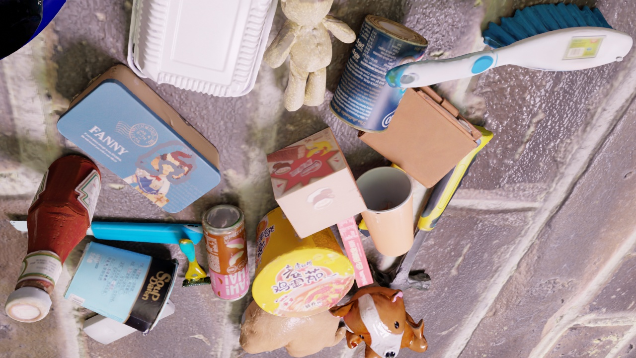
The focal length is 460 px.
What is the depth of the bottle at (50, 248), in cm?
47.6
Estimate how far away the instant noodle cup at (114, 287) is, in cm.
62.0
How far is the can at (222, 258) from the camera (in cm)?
65.0
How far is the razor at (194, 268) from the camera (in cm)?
65.0
